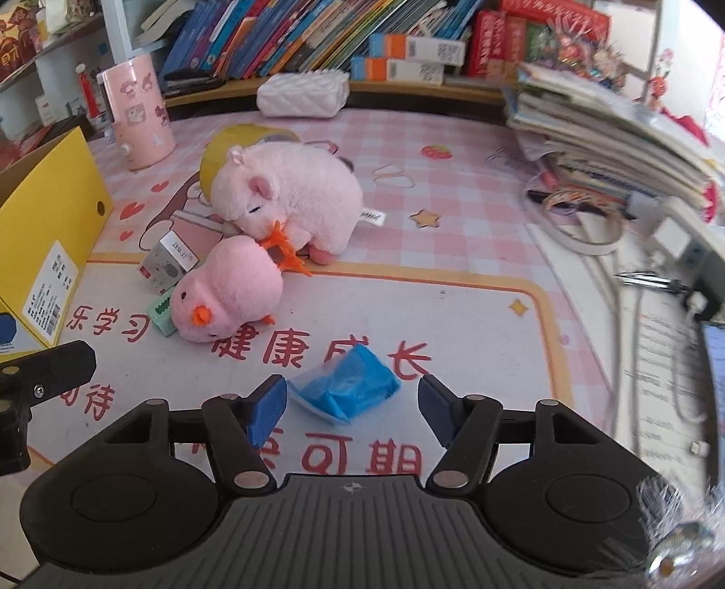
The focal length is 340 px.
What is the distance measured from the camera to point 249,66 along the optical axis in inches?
19.66

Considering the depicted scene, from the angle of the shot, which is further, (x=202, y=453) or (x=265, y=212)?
(x=265, y=212)

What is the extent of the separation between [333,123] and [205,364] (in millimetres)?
374

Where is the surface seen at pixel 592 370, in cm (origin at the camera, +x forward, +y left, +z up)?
(18.1, -16.2, -4.6)

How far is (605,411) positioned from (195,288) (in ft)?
0.862

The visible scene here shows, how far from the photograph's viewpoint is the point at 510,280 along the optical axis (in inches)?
9.19

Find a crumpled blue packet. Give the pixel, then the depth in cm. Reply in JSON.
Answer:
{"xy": [347, 385], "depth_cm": 16.1}

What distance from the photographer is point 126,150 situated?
355 millimetres

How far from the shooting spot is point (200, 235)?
27.7 cm

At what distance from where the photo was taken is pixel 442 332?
20.7cm

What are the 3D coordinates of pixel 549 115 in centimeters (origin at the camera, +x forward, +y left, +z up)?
(26.5, -20.4, 19.1)

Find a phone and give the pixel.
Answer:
(716, 363)

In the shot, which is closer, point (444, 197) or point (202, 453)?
point (202, 453)

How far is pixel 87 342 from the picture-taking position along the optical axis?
0.207 meters

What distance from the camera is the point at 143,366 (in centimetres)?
19.5

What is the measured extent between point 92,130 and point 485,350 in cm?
93.9

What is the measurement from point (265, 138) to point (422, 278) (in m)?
0.158

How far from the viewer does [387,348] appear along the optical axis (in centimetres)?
20.2
